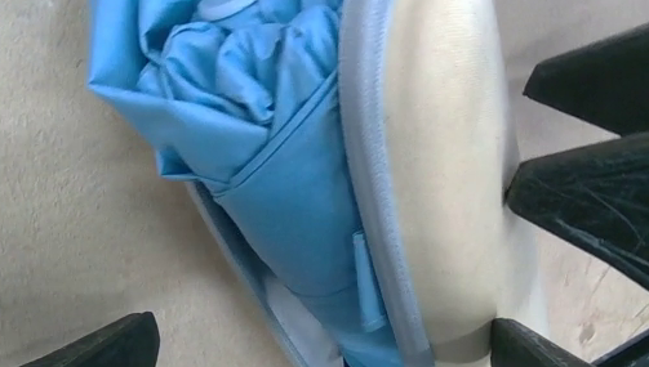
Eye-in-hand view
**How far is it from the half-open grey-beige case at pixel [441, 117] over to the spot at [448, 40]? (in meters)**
About 0.015 m.

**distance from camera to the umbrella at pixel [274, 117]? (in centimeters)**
About 11.2 cm.

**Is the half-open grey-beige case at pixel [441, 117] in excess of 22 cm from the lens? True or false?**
False.

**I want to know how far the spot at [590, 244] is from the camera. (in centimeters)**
About 12.4 cm.

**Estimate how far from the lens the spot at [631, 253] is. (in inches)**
About 4.8 in.

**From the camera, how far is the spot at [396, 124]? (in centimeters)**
About 11.1 cm.

